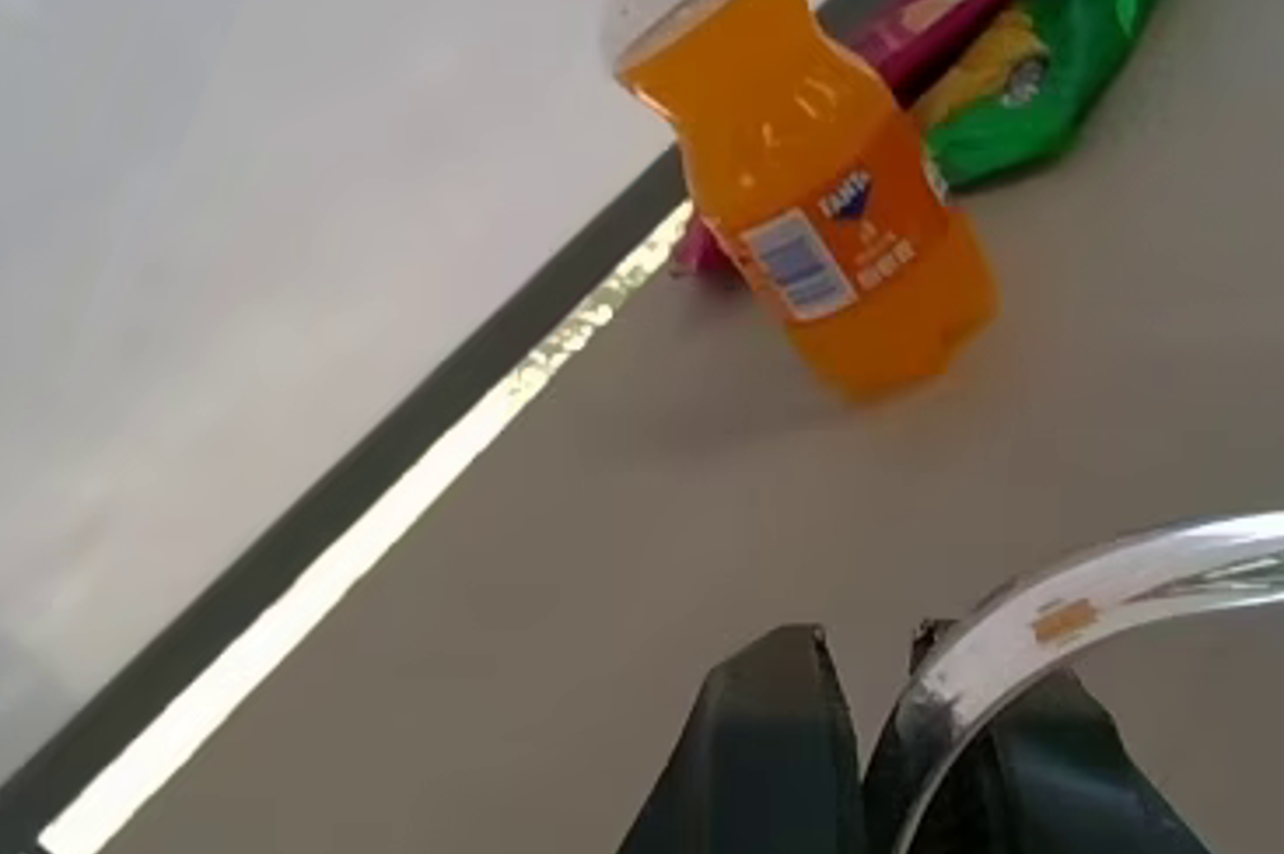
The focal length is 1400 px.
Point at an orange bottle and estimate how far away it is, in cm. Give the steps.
Location: (813, 183)
Edges: (687, 170), (850, 55)
Apparent span = √((850 − 687)² + (170 − 55)²) = 199 px
True span ≈ 5.1 cm
Depth = focal length × true span ÷ apparent span = 1400 × 5.1 ÷ 199 = 35.9 cm
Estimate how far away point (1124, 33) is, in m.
0.475
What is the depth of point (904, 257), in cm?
36.7
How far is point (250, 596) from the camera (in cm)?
66.8
